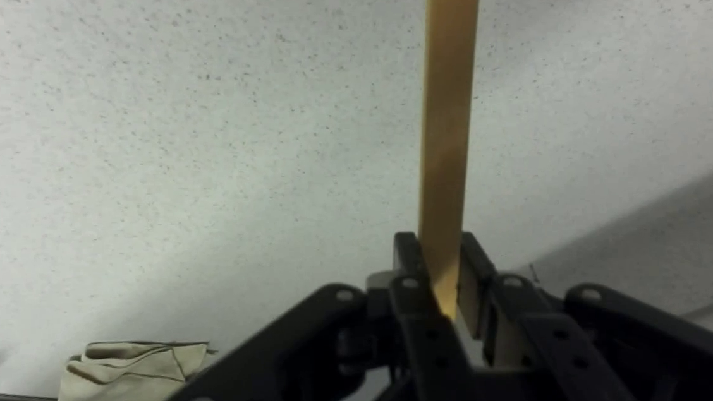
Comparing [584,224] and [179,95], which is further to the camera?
[584,224]

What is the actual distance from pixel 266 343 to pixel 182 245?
330 millimetres

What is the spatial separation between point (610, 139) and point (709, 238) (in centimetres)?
18.6

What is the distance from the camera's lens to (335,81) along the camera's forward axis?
0.980ft

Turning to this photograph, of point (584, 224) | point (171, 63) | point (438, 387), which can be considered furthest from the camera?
point (584, 224)

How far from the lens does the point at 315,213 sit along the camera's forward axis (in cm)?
40.3

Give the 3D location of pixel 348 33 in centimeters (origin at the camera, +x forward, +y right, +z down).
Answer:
(27.3, -0.5, -9.9)

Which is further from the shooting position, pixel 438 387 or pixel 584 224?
pixel 584 224

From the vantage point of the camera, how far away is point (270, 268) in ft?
1.506

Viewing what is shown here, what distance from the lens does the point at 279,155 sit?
1.116 feet

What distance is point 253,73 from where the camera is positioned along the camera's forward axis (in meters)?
0.282

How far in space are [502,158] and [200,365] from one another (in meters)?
0.466

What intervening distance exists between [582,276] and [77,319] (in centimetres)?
55.4

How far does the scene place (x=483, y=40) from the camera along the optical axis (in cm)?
29.6

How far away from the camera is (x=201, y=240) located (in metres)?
0.403

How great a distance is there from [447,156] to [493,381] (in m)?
0.070

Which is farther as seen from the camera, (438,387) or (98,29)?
(98,29)

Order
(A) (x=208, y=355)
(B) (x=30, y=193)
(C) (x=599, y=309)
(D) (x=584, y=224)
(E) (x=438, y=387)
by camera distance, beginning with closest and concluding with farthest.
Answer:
(E) (x=438, y=387) → (C) (x=599, y=309) → (B) (x=30, y=193) → (D) (x=584, y=224) → (A) (x=208, y=355)

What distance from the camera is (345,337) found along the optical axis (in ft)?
0.378

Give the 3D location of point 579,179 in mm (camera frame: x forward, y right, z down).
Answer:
(435, 207, -20)

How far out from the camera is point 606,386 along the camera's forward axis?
8.1 cm

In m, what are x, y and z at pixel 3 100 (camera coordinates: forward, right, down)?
(0.264, -0.204, -0.058)

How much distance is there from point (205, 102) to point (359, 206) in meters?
0.166
